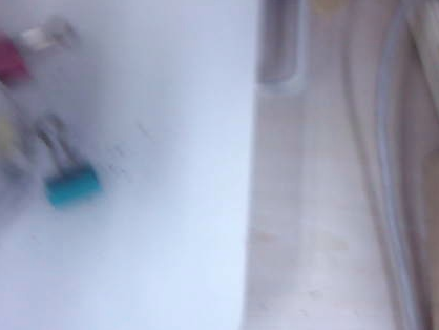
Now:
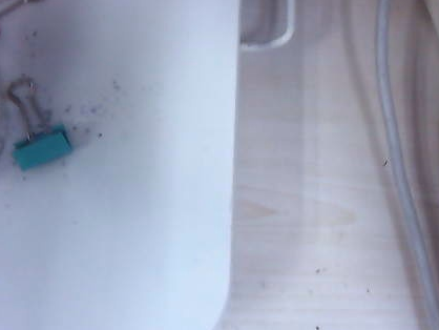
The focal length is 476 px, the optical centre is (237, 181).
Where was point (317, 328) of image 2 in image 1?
out of view
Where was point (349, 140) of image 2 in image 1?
[343, 173]
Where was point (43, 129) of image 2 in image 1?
[71, 166]
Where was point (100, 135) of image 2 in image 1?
[125, 175]
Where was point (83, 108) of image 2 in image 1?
[109, 149]
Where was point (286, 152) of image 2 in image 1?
[286, 183]
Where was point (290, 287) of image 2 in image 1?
[287, 308]
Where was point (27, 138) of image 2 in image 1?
[56, 173]
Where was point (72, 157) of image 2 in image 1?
[99, 194]
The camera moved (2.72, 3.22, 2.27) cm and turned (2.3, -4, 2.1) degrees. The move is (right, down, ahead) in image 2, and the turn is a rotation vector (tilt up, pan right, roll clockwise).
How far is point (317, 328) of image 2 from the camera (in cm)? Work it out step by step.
In image 1: out of view, so can't triangulate
Depth ≈ 29.2 cm
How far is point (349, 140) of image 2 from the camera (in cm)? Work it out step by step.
In image 1: (343, 173)
Lens distortion: small
Without the rotation = (343, 173) rotated by (-2.3, 4, -2.1) degrees = (378, 188)
Disparity in y = 188 - 140 = 48 px
Pixels from centre = 188 - 181 = 7 px
Depth = (focal length * move down - pixels from centre * move ahead) / disparity = (476 * 3.22 - 7 * 2.27) / 48 = (1532.72 - 15.89) / 48 = 1516.83 / 48 = 31.6 cm
